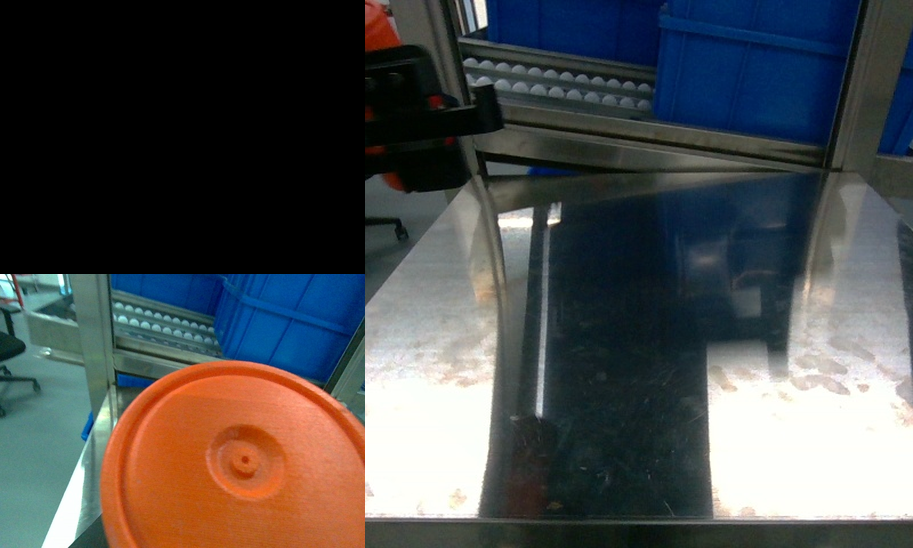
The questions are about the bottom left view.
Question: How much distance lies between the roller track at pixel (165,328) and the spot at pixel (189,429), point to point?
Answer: about 761 mm

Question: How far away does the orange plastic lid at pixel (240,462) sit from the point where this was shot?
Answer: about 75 mm

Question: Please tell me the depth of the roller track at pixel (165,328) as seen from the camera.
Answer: about 775 mm

